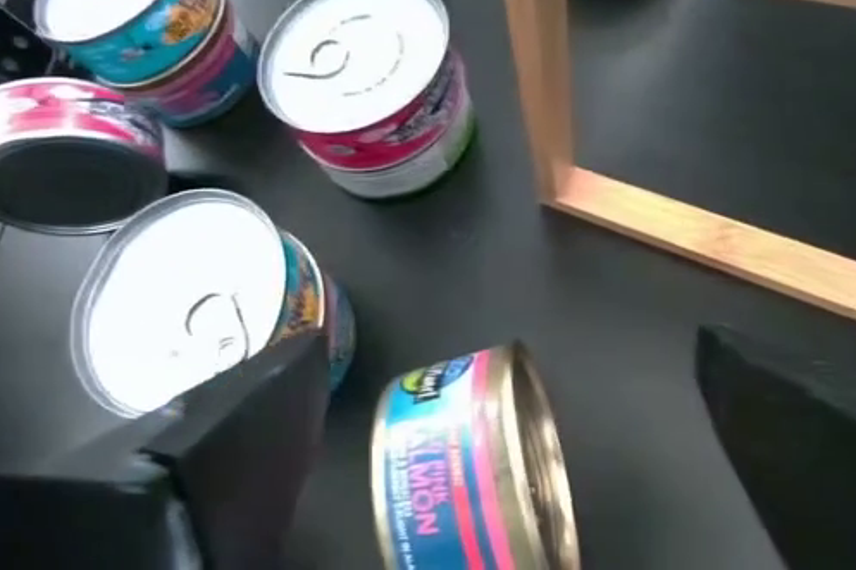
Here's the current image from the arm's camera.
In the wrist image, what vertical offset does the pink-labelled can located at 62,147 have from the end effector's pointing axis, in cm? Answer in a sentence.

In the tool frame, the up-or-down offset from the tool line to the pink-labelled can located at 62,147 is 1.5 cm up.

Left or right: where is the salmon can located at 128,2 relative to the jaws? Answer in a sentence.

Aligning the TCP with the salmon can located at 128,2 requires a shift to the left.

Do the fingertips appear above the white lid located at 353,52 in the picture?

No.

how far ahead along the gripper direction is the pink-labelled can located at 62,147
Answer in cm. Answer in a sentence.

Measured along the approach axis, the fingertips are short of the pink-labelled can located at 62,147 by 15.6 cm.

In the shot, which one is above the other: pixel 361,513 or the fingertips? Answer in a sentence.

The fingertips appear above pixel 361,513 in the shot.

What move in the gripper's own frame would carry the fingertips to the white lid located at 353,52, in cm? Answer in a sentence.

The move that takes the tool tip to the white lid located at 353,52, in its own frame, is 5.3 cm to the left, 5.5 cm up and 16.3 cm forward.

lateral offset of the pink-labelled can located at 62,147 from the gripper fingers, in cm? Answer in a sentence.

The lateral move that lines the hand up with the pink-labelled can located at 62,147 is 18.6 cm to the left.

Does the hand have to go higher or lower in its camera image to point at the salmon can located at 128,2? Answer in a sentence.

Judging by the wrist camera, the tool tip reaches alignment with the salmon can located at 128,2 by moving up.

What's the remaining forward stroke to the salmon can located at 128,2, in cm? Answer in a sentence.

Measured along the approach axis, the fingertips are short of the salmon can located at 128,2 by 20.2 cm.

